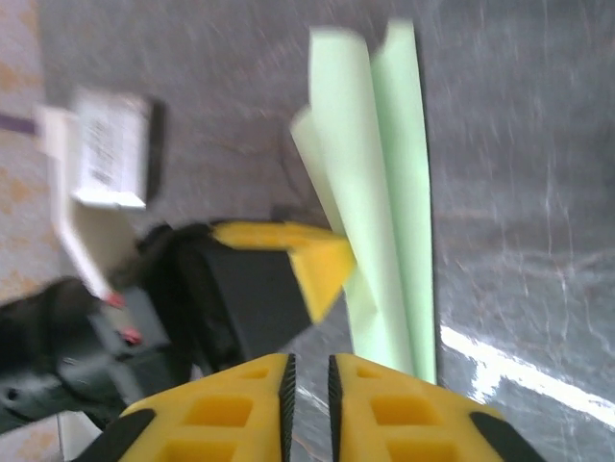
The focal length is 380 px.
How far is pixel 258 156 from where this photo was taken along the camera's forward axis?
0.220 metres

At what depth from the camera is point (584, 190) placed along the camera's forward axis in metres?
0.124

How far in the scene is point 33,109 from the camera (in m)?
0.471

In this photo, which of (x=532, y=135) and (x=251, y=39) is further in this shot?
(x=251, y=39)

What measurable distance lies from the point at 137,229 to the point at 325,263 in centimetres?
23.4

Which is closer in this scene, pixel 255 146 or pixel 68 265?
pixel 255 146

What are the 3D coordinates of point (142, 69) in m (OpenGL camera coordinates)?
(-0.130, 0.121, -0.286)

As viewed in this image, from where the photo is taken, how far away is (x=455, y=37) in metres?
0.142

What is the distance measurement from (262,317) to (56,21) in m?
0.405

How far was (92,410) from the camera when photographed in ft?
0.540

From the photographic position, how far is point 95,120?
129 mm

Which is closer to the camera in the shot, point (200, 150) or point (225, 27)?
point (225, 27)

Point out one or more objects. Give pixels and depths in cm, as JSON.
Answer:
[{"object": "paper plane", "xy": [384, 192], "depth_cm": 16.6}]

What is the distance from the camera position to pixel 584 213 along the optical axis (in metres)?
0.125

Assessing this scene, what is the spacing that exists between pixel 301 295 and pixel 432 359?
0.219 feet

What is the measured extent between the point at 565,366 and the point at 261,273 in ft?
0.389

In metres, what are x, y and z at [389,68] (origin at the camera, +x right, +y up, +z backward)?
(0.033, 0.067, -0.158)

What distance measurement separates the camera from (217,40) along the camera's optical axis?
227mm
